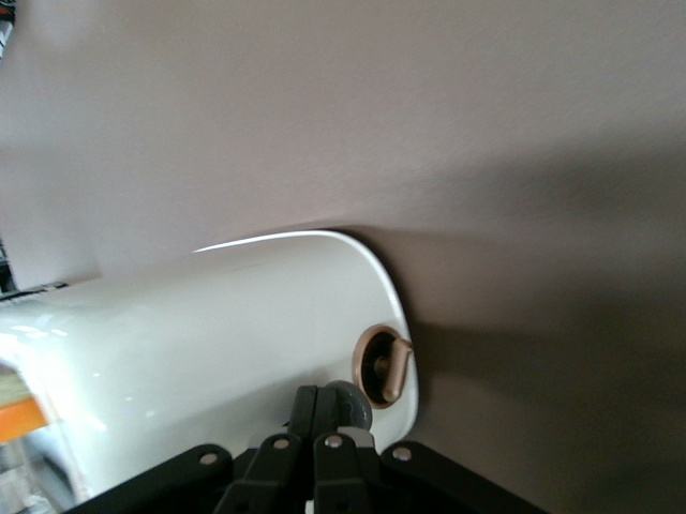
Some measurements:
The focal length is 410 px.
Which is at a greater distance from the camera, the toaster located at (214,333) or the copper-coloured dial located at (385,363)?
The copper-coloured dial

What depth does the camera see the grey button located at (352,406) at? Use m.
About 0.162 m

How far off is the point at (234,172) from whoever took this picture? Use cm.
About 31.5 cm

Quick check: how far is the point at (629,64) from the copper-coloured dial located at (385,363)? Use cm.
About 15.3 cm

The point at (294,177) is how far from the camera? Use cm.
About 26.9 cm

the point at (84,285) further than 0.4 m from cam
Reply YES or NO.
NO

